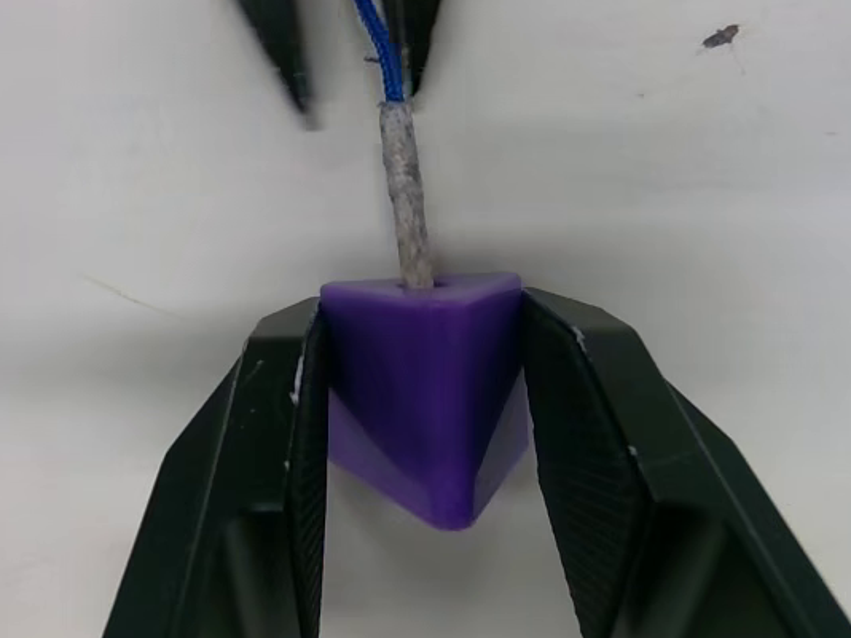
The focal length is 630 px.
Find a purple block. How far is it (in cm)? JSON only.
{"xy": [429, 415], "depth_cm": 8.0}
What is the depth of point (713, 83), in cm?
11.3
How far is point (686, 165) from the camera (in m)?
0.111
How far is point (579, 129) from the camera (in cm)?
11.0
